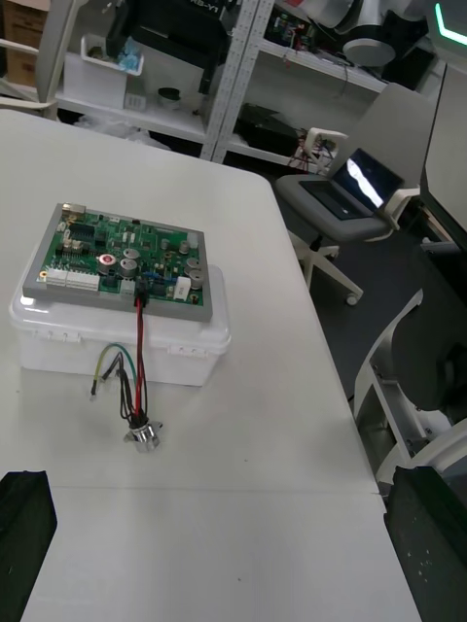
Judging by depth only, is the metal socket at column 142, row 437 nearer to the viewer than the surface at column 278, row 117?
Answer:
Yes
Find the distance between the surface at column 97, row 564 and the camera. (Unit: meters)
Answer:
0.350 meters
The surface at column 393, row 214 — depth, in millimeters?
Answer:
1640 millimeters
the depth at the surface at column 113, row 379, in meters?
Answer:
0.487 meters
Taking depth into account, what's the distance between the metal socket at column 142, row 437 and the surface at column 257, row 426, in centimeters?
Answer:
16.4 centimeters
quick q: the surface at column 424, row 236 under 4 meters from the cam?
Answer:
Yes
